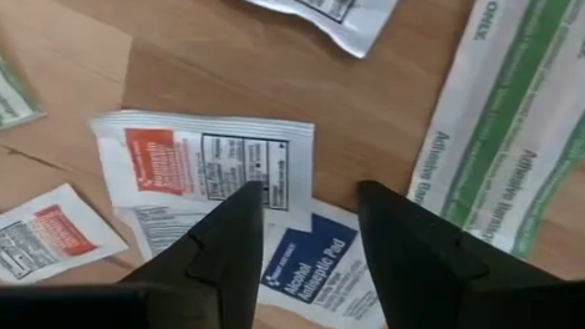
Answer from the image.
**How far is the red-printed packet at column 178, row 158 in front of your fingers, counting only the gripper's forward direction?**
Approx. 0.012 m.

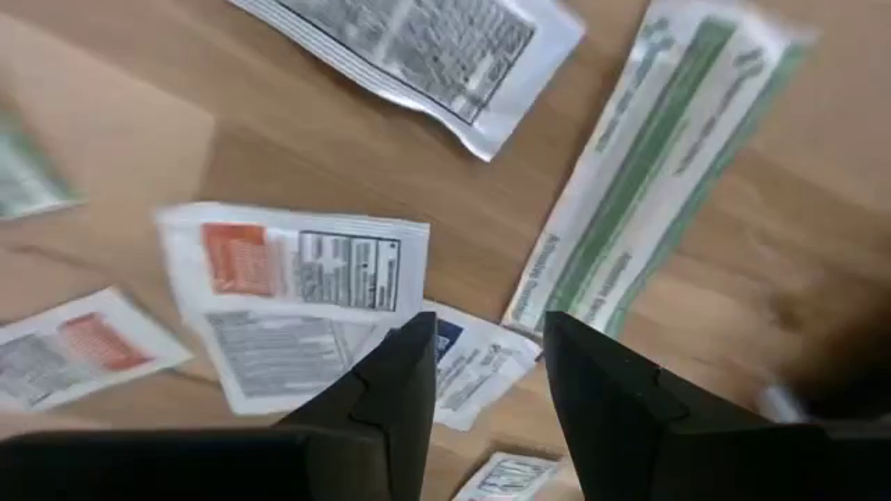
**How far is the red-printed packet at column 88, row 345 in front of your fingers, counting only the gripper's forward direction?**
Approx. 0.020 m.

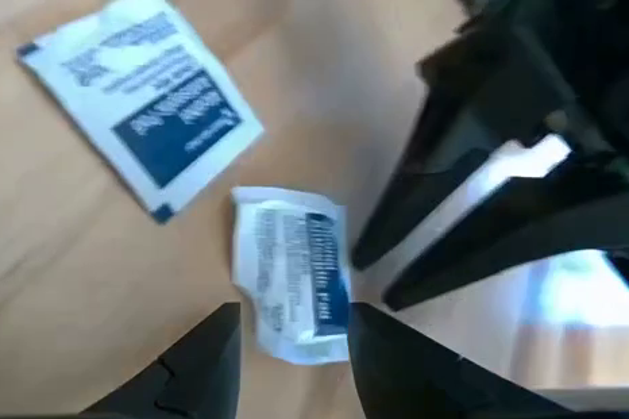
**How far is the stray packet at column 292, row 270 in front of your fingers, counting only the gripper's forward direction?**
Approx. 0.021 m.

